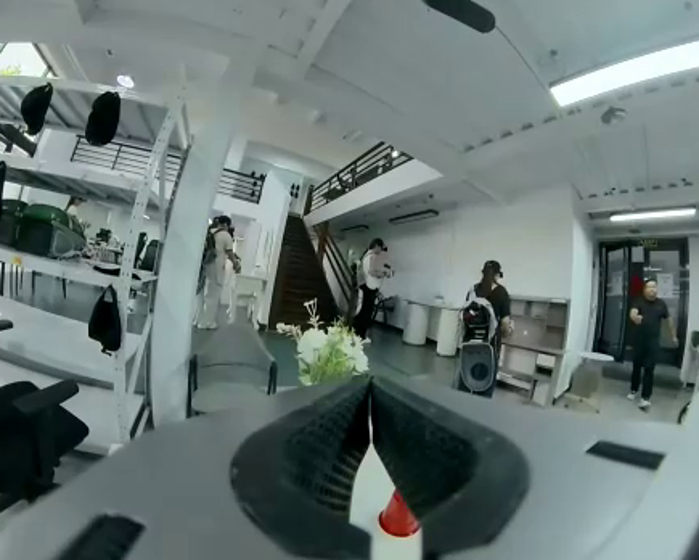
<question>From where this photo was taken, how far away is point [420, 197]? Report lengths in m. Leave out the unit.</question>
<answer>3.816</answer>
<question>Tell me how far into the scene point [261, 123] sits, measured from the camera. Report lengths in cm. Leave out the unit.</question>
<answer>462.0</answer>
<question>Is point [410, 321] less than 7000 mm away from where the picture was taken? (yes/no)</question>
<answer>yes</answer>
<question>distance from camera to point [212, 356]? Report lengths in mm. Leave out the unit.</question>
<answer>1396</answer>
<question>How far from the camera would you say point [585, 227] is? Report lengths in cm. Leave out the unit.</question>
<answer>253.9</answer>
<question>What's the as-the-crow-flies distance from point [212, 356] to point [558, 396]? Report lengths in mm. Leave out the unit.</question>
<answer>3576</answer>
